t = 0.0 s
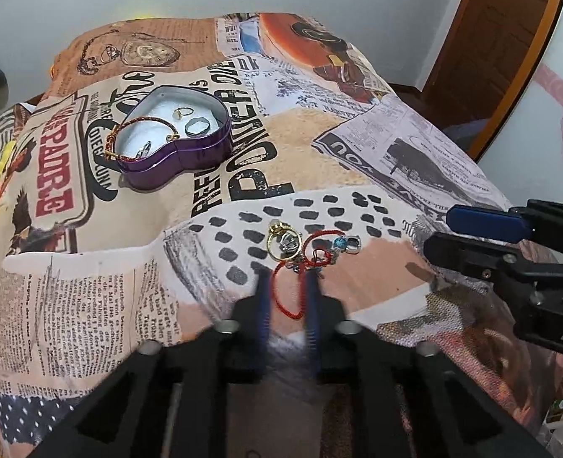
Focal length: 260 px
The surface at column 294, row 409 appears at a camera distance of 83 mm.
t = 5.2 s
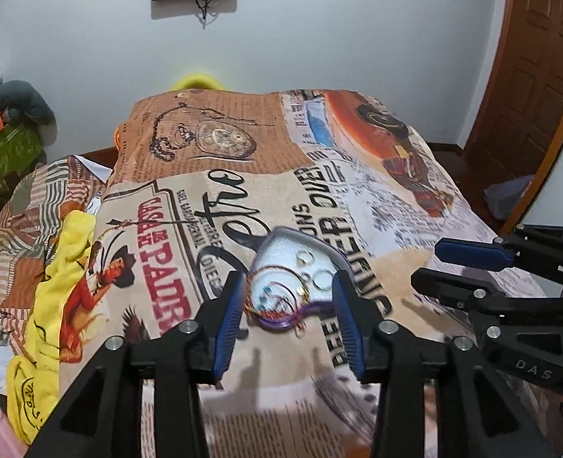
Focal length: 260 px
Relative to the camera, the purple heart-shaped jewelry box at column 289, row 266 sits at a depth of 252 mm.
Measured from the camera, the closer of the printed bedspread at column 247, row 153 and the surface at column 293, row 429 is the surface at column 293, row 429.
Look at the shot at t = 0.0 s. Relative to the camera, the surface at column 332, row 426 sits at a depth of 77 mm.
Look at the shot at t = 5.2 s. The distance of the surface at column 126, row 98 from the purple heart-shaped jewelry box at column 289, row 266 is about 1352 mm.
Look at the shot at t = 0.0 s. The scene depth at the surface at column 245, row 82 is 301 mm.
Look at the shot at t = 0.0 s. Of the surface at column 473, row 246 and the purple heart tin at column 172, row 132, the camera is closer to the surface at column 473, row 246.
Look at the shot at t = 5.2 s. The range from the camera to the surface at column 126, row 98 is 1049 mm.
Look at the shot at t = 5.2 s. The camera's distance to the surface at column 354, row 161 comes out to 472 mm.
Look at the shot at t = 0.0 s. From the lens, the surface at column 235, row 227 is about 146 mm away.
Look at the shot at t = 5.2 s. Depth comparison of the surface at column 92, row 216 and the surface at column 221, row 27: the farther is the surface at column 221, row 27.
